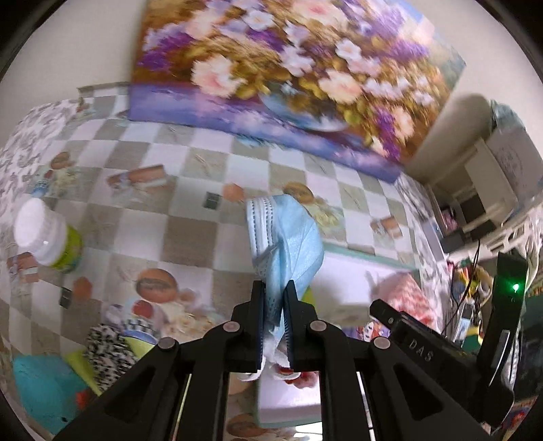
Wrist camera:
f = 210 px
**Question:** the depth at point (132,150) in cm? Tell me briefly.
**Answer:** Roughly 25.8 cm.

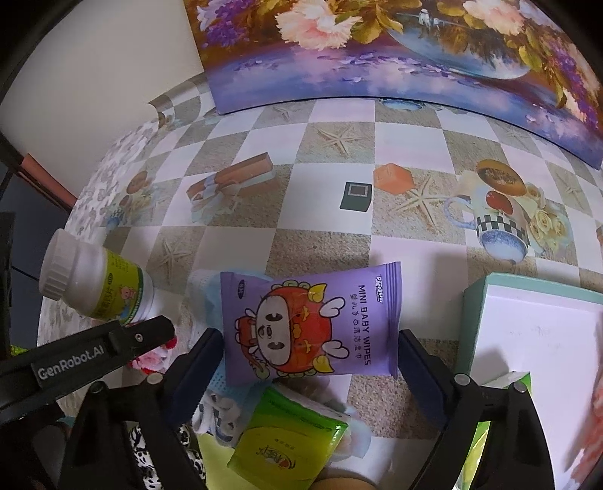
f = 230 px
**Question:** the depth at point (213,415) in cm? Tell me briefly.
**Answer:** Roughly 12.4 cm.

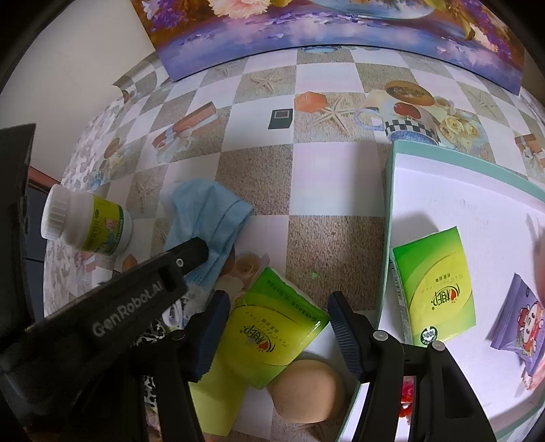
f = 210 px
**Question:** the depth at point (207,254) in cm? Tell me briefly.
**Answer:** Roughly 13.6 cm.

